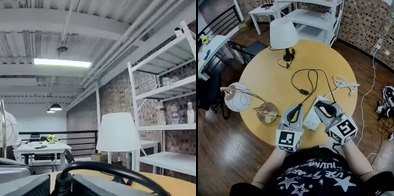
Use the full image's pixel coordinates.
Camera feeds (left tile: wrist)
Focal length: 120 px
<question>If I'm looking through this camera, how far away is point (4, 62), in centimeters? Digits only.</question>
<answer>249</answer>
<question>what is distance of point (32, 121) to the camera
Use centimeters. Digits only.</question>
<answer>431</answer>
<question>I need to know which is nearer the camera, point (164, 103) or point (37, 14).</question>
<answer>point (37, 14)</answer>
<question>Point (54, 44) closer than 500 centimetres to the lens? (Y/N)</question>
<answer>Y</answer>
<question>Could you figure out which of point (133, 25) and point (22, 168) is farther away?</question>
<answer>point (133, 25)</answer>
